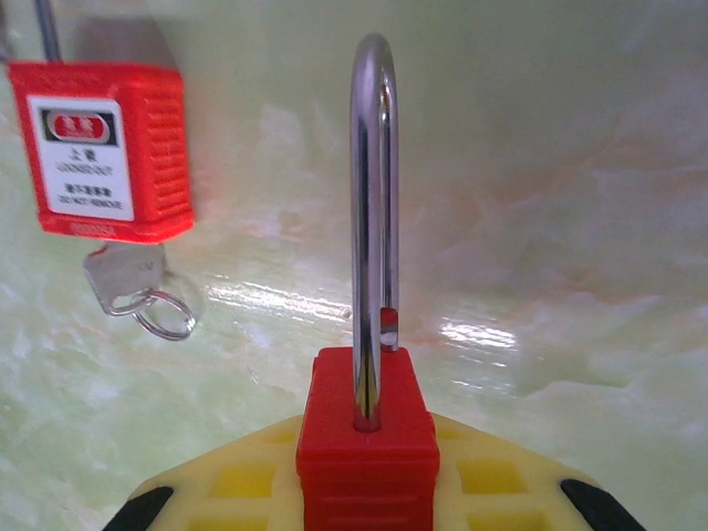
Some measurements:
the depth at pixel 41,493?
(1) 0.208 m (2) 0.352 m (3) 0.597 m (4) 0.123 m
(1)
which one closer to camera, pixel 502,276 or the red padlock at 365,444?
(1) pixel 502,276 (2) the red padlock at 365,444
(2)
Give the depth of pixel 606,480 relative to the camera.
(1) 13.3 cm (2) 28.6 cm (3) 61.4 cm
(1)
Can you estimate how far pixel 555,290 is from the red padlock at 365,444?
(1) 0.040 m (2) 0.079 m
(2)
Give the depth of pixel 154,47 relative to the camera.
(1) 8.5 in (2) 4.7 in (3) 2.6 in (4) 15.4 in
(2)
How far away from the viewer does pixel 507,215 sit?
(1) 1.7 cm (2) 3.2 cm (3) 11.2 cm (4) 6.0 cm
(3)
